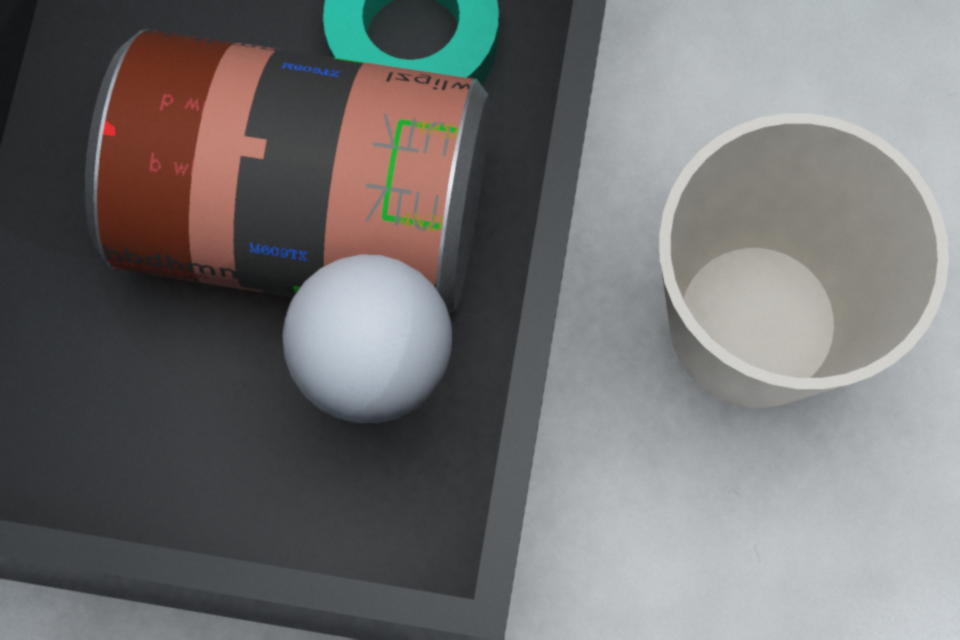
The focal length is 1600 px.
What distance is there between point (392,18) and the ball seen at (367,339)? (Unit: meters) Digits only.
0.160

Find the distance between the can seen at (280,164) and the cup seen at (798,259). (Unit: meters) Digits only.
0.175

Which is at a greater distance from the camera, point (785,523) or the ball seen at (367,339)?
point (785,523)

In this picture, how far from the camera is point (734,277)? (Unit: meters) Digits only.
0.520

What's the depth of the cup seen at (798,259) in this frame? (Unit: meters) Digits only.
0.520

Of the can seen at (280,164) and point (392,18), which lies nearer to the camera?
can seen at (280,164)

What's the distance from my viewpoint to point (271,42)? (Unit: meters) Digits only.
0.543

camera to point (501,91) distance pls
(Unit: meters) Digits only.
0.538

